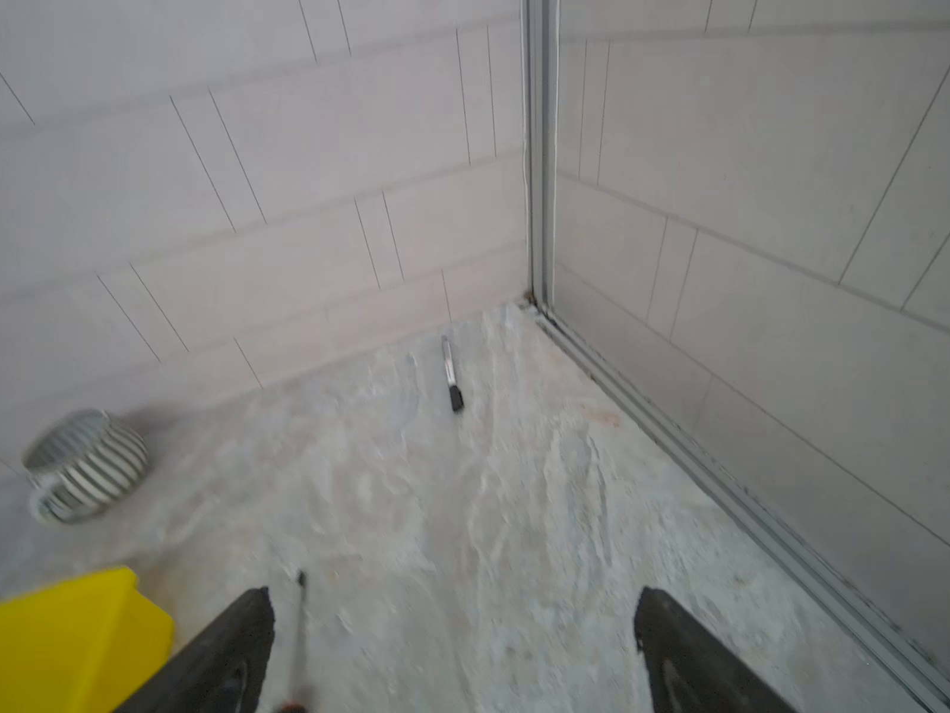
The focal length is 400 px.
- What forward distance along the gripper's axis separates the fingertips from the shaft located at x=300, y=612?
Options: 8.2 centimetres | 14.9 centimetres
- 14.9 centimetres
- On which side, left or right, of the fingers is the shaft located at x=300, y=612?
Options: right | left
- left
